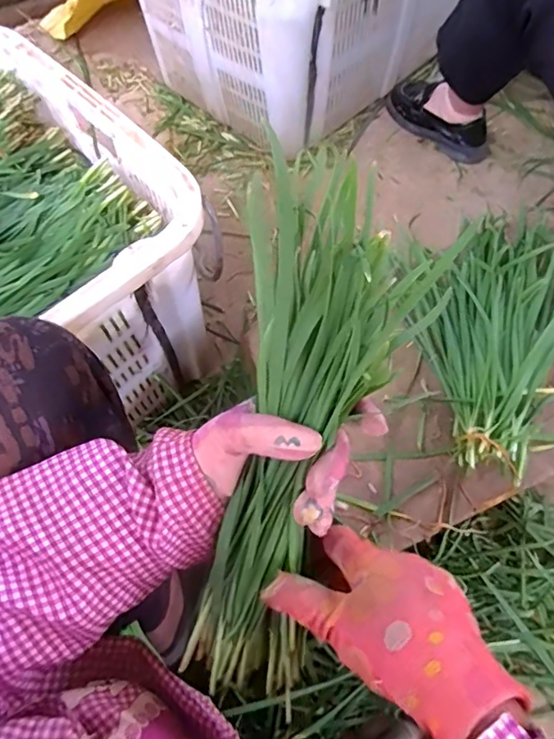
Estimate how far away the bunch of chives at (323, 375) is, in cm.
31.9
